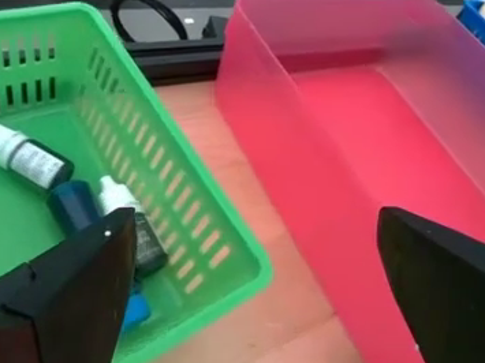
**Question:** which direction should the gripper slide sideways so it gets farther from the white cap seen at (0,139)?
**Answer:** Right.

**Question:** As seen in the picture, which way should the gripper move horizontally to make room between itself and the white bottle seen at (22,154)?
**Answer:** Right.

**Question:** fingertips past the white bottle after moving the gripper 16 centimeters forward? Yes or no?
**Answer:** Yes.

